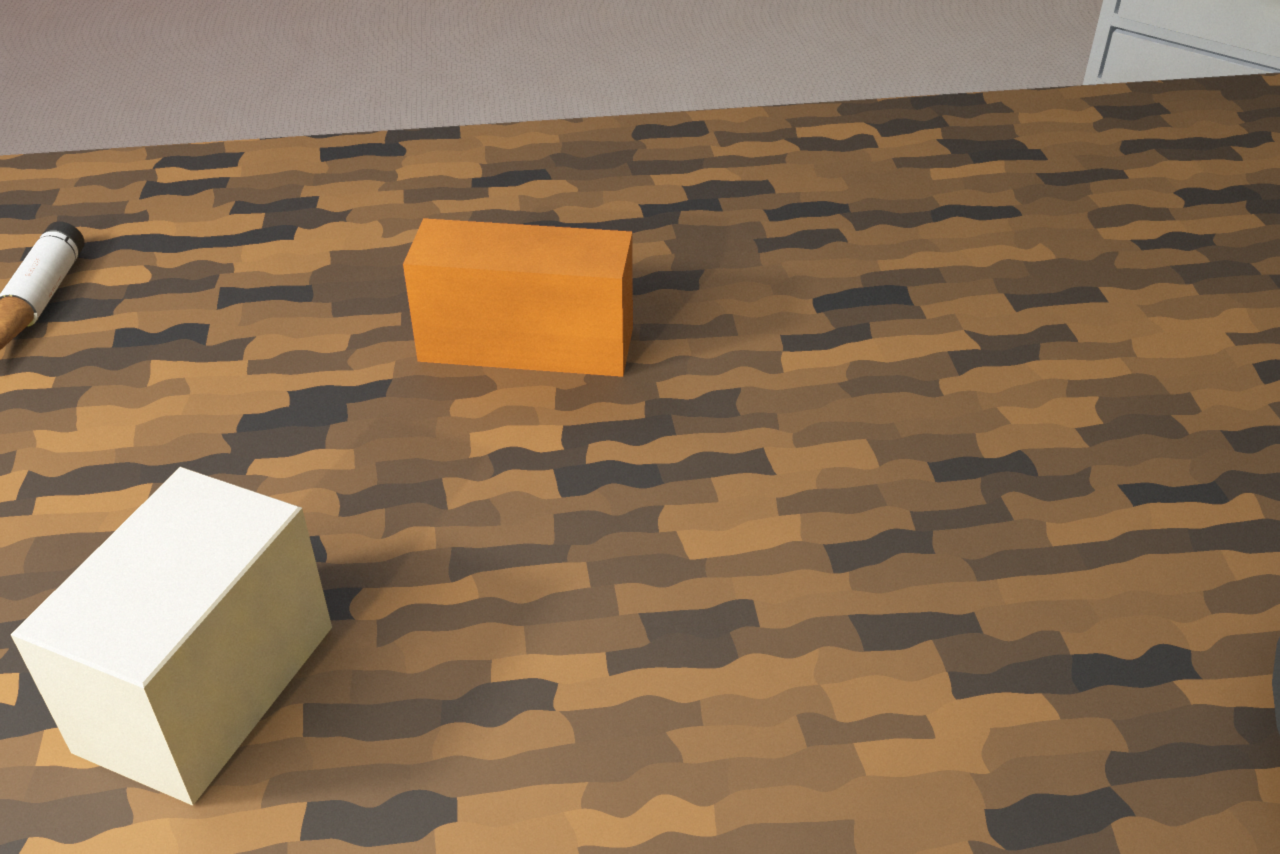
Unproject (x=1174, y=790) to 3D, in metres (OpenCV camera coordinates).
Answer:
(0.149, 0.102, 0.363)

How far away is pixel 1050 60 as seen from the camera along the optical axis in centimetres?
218.3

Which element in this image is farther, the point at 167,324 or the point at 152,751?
the point at 167,324

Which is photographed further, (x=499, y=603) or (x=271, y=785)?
(x=499, y=603)

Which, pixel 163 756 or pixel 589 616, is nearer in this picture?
pixel 163 756

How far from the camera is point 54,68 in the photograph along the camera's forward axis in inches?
85.45

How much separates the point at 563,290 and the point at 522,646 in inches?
5.47

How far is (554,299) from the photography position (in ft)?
1.567

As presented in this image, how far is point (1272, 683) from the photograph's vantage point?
0.373 meters

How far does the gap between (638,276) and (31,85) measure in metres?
1.931

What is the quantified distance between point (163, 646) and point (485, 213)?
300 millimetres

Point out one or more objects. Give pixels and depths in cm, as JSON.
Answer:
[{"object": "block", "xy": [521, 296], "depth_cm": 47.8}]

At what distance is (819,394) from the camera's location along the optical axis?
490 millimetres

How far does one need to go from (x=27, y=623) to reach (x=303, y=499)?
0.122 metres

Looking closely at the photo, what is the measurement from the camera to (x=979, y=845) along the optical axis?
0.350 metres

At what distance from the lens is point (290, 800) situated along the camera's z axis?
0.361 meters

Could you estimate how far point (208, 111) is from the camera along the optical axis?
2058mm

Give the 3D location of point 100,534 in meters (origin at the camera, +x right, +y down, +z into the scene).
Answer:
(-0.182, 0.036, 0.437)
